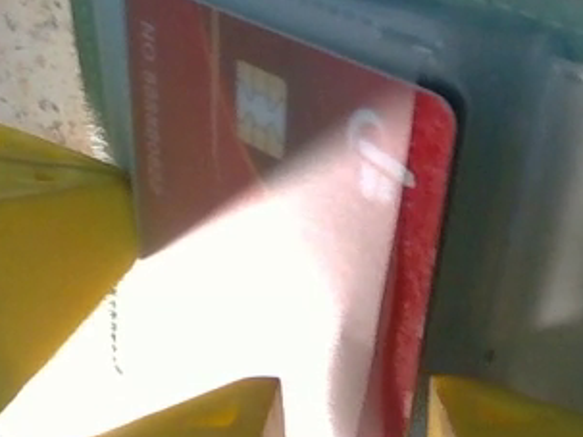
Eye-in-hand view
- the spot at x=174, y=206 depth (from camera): 11.7 cm
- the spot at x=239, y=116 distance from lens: 9.6 cm
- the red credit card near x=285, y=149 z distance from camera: 9.2 cm
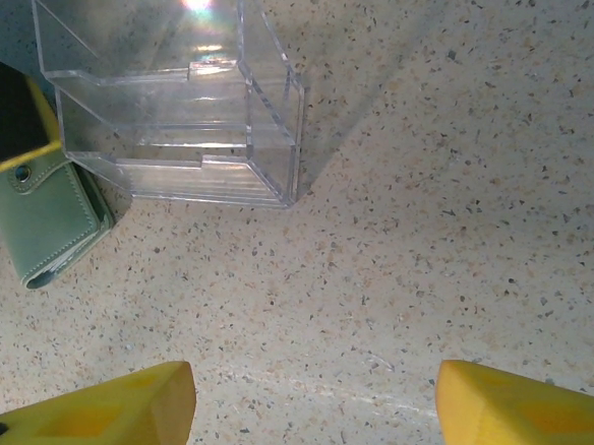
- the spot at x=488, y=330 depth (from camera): 16.6 cm
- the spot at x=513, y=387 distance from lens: 7.2 cm
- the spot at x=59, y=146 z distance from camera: 20.3 cm
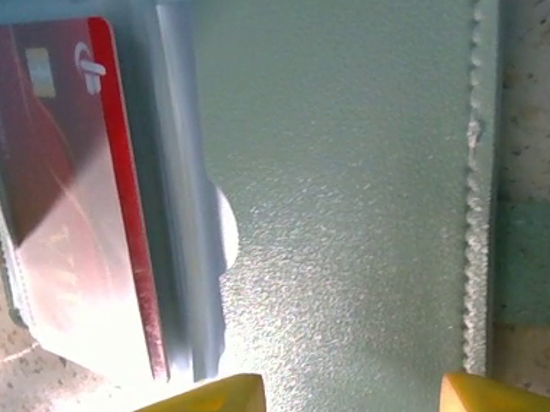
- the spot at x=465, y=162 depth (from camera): 8.4 cm
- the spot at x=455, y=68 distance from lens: 8.1 cm
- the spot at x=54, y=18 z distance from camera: 12.5 cm
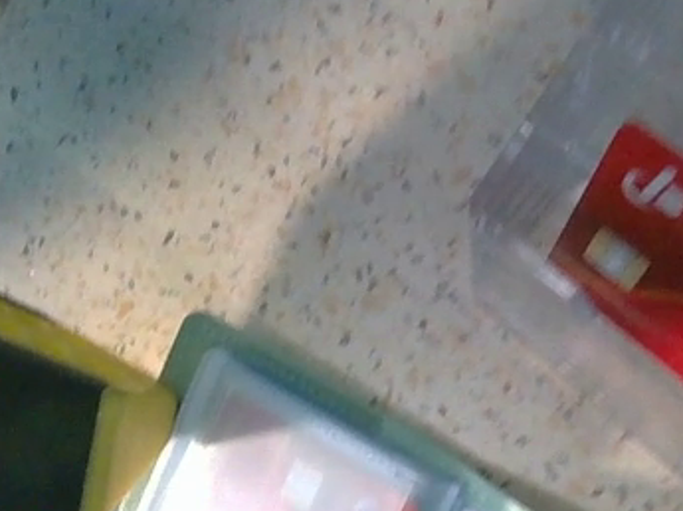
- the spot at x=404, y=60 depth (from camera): 18.6 cm
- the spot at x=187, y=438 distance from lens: 19.4 cm
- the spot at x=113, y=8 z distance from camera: 22.5 cm
